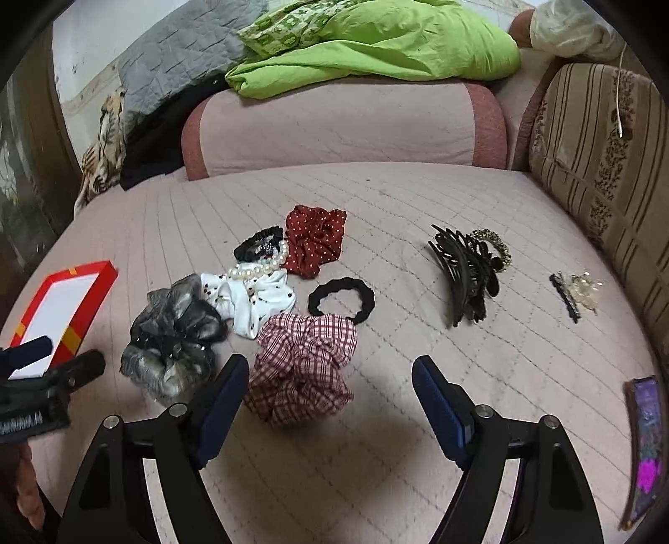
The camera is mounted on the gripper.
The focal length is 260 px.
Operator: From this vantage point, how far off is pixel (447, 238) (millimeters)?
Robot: 219
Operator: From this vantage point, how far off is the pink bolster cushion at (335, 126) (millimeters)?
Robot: 447
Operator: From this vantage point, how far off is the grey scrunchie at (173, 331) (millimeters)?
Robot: 167
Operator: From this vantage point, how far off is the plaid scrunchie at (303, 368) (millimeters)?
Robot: 151
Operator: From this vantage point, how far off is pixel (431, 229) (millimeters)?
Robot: 281
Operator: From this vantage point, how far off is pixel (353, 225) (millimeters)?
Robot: 303
